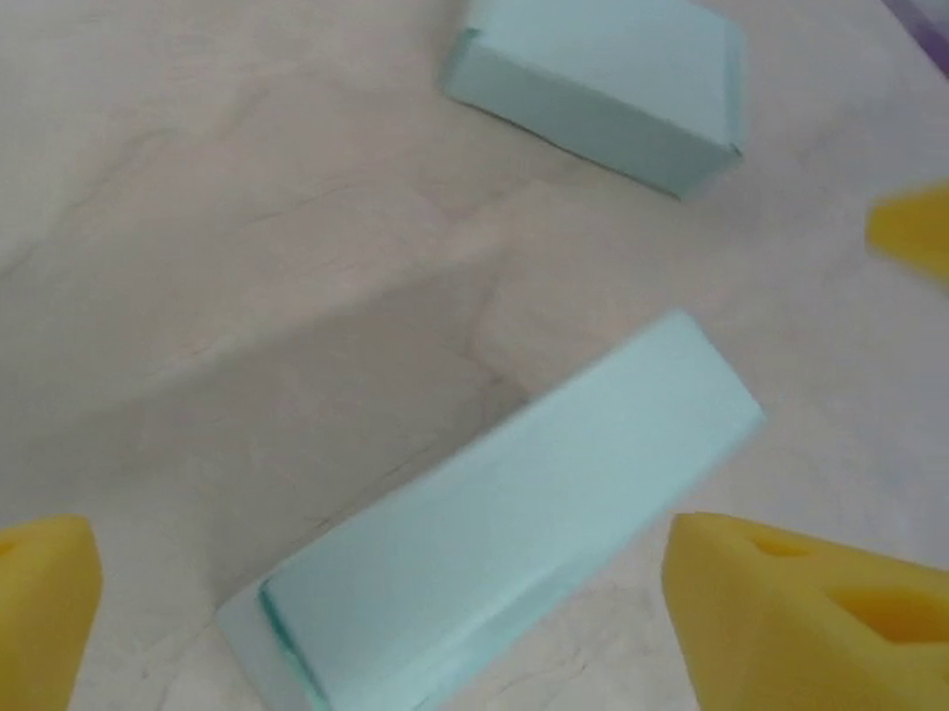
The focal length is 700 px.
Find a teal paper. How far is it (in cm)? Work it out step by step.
Pixel: (590, 57)
Endpoints: (472, 3), (741, 126)
Apparent span = sqrt((741 - 472)^2 + (126 - 3)^2) = 296 px
Real span: about 15.4 cm
Distance from the camera = focal length * real span / apparent span = 700 * 15.4 / 296 = 36.4 cm
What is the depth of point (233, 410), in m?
0.264
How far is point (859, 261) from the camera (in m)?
0.403
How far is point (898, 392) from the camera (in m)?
0.366
